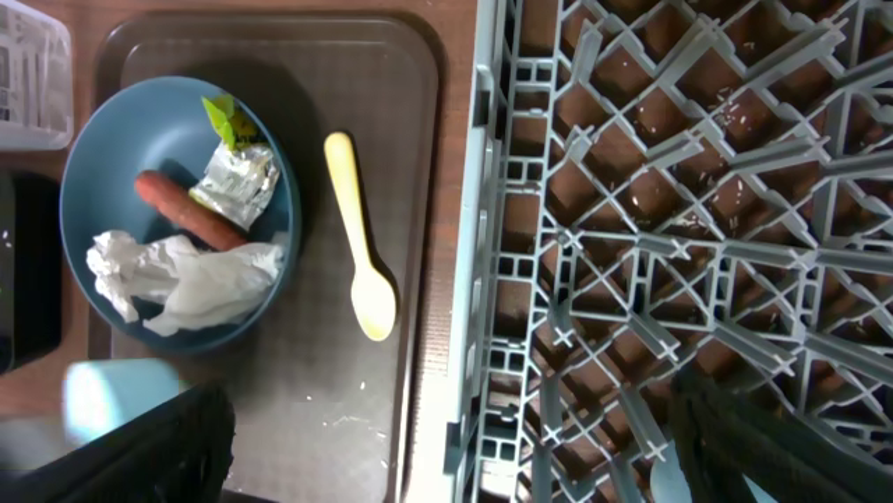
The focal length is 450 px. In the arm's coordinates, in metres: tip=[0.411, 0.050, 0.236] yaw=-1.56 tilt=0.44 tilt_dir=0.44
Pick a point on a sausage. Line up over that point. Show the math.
Sausage: pixel (165, 196)
Spot straight below the gripper: (508, 288)
Error right in the image ≈ -0.265 m
Error up in the image ≈ 0.068 m
Image right, in the arm's axes = (cos(yaw), sin(yaw)) = (cos(-1.56), sin(-1.56)) = (0.011, -1.000)
Image up, in the arm's axes = (-sin(yaw), cos(yaw)) = (1.000, 0.011)
Move = error right × image right + error up × image up = -0.265 × (0.011, -1.000) + 0.068 × (1.000, 0.011) = (0.065, 0.266) m
Goal = tip + move = (0.411, 0.050) + (0.065, 0.266) = (0.476, 0.316) m
Length of the move = √(0.065² + 0.266²) = 0.274 m
Lined up before moving (within 0.02 m)? 0.274 ≥ 0.02, so no
